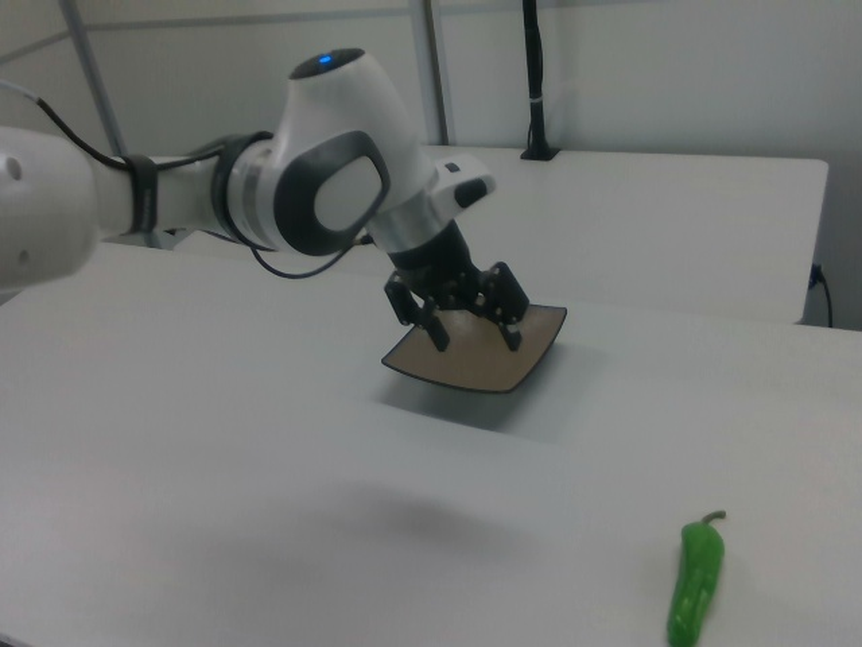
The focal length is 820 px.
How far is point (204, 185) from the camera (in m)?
0.717
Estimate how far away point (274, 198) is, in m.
0.650
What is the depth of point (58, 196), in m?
0.517
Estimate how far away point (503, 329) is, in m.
0.842
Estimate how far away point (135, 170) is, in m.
0.668
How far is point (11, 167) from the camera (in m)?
0.499
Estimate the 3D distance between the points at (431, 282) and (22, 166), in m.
0.389
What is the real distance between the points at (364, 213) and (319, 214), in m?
0.042
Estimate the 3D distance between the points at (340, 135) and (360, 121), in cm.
2.3
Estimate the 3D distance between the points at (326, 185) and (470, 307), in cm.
23.4
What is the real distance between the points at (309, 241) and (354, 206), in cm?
4.8
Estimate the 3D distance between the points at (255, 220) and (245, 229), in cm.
2.7
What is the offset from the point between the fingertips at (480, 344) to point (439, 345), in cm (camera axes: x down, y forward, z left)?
0.2, 1.3, 4.4
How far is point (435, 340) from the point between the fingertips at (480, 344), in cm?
4.9
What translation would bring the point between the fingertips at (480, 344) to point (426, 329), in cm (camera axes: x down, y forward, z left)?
-1.6, 0.0, 5.9
